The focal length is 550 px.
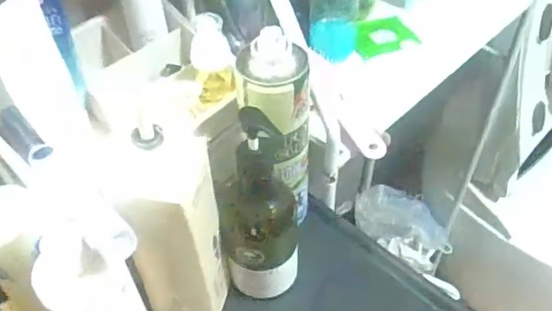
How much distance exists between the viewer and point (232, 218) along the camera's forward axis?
1.667 ft

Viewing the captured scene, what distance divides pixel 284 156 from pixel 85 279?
200 mm

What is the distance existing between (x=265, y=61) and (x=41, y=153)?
0.692 feet

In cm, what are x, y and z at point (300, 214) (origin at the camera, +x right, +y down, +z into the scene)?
(2.6, 6.3, 59.7)

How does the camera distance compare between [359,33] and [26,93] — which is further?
[359,33]

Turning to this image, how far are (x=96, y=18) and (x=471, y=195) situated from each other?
35.53 inches

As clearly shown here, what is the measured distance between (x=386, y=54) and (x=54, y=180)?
44.6 cm

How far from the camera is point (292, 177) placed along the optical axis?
1.785ft

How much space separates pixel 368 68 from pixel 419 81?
6.7 centimetres

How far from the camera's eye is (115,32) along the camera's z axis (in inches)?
22.93

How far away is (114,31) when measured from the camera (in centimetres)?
58.2

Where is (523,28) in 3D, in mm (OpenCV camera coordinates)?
(395, -203, 880)

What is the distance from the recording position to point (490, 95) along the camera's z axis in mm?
987

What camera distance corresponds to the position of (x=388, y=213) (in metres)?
1.35

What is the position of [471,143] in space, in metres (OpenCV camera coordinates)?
(0.391, -0.023, 1.102)

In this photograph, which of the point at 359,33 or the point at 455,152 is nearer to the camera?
the point at 359,33

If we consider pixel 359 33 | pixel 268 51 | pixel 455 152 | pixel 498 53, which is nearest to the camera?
pixel 268 51

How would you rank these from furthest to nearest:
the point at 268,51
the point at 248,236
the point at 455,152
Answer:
1. the point at 455,152
2. the point at 248,236
3. the point at 268,51

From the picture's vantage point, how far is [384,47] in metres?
0.73

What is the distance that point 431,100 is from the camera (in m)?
1.27

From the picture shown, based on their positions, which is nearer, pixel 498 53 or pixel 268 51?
pixel 268 51

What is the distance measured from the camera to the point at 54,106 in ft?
1.60

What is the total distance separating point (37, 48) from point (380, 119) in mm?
382
